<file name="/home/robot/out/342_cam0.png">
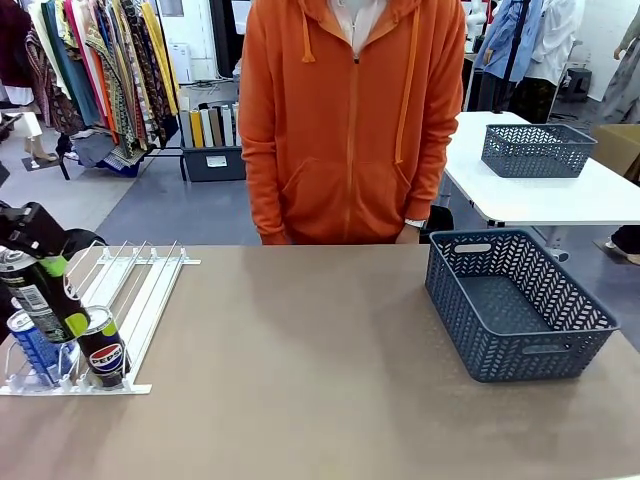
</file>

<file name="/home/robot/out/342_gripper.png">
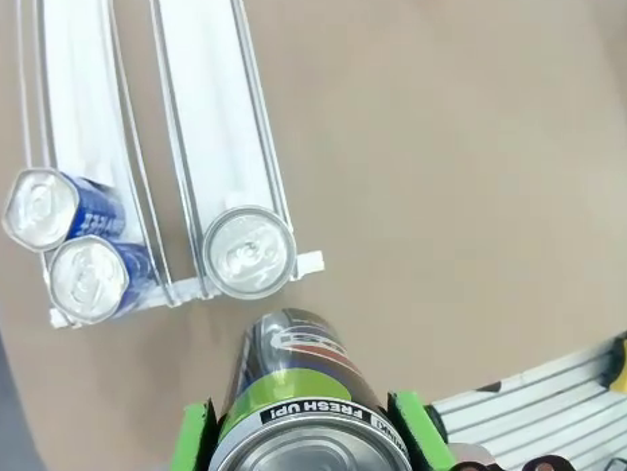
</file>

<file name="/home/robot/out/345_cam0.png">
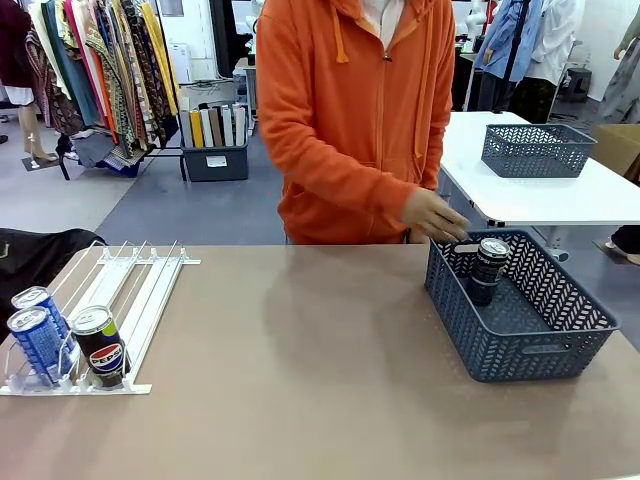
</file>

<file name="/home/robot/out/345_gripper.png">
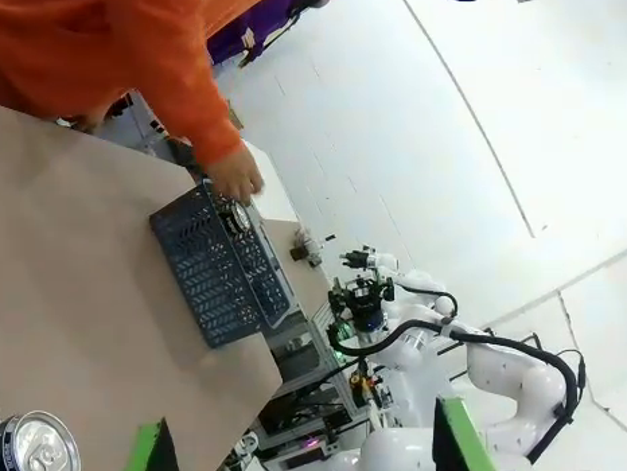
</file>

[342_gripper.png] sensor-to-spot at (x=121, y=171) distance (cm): 39.9
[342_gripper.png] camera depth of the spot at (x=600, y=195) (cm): 48.7
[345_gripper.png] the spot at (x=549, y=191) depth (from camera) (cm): 413.3
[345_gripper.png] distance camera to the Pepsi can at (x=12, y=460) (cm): 20.9
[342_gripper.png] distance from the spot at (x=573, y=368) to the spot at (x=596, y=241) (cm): 23.8
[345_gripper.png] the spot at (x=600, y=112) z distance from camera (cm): 388.6
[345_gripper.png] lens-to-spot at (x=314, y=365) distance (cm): 274.2
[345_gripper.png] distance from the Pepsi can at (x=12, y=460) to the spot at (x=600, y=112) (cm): 480.3
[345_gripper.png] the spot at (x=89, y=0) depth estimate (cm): 57.6
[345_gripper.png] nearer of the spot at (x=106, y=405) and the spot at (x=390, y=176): spot at (x=106, y=405)
